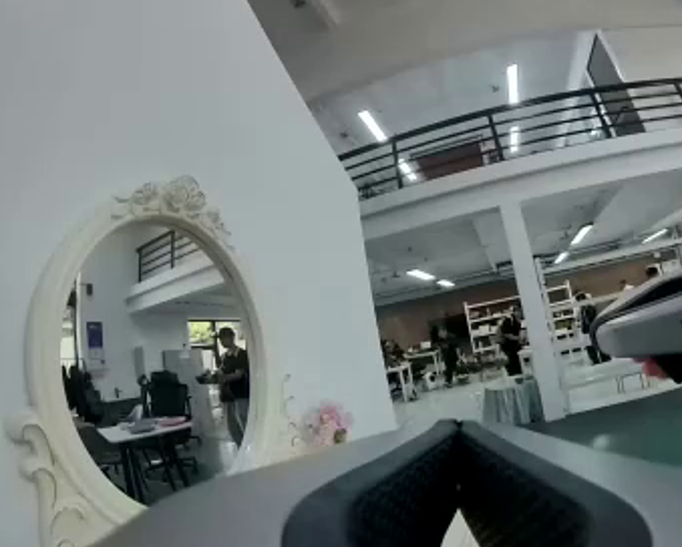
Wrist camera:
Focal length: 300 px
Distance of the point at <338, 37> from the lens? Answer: 3.97 m
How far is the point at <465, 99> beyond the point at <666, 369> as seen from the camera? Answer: 4.27 m
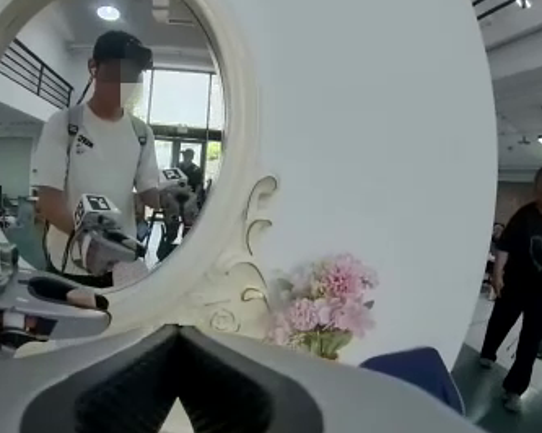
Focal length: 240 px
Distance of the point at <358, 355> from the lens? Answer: 0.48 m
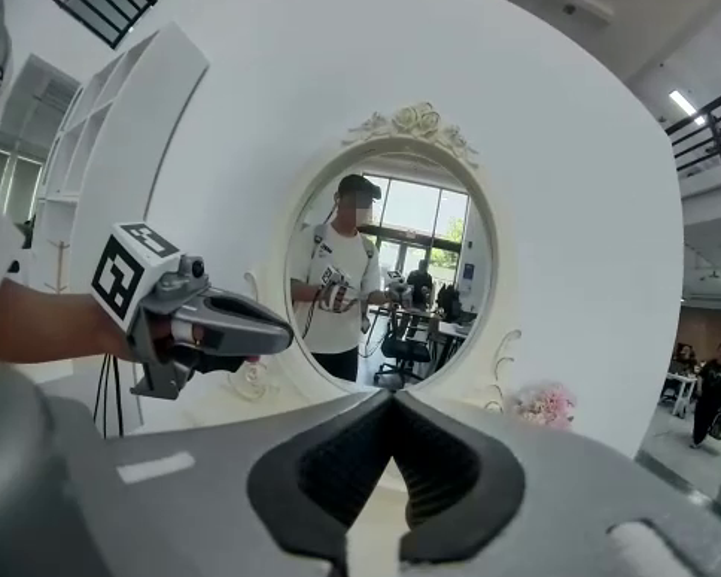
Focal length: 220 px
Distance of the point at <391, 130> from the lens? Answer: 0.42 m
